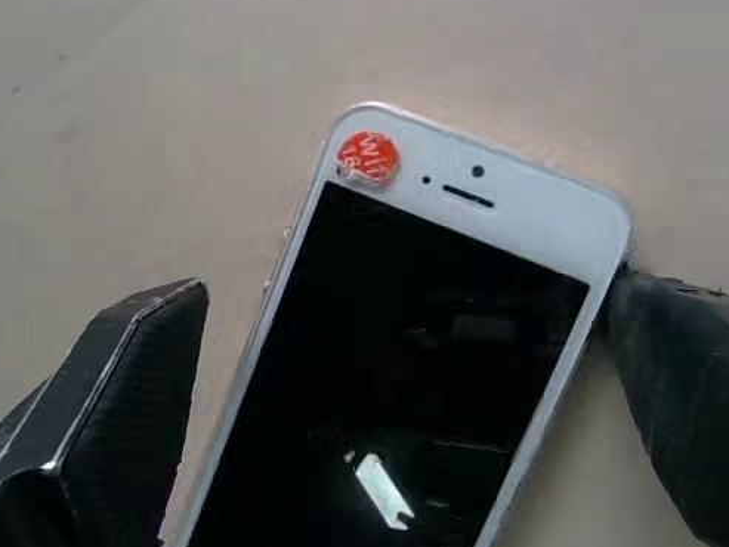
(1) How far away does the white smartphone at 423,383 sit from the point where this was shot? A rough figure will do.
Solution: 11 cm
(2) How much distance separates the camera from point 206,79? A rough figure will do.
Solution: 13 cm
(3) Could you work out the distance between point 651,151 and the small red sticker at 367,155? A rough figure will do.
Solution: 5 cm
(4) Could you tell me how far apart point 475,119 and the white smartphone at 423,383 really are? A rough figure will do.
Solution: 5 cm
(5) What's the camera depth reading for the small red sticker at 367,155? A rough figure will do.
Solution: 11 cm
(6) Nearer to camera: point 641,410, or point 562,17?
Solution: point 641,410
